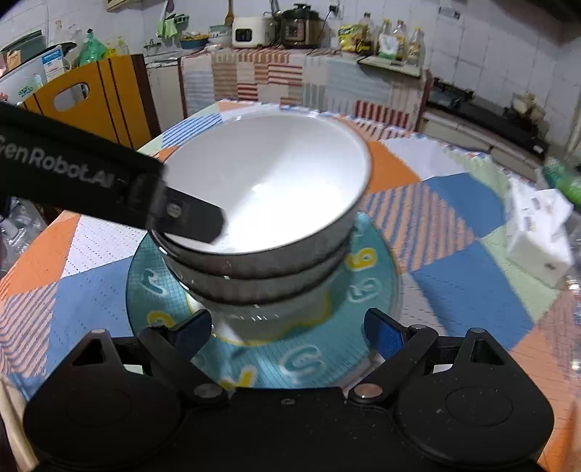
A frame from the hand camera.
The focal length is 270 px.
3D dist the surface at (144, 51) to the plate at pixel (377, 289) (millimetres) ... 2624
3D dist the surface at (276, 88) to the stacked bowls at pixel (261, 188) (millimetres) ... 1282
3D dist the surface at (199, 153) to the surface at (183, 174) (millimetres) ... 19
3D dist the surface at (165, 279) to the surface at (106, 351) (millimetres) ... 141
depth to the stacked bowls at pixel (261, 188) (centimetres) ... 15
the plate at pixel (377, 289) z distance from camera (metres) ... 0.18
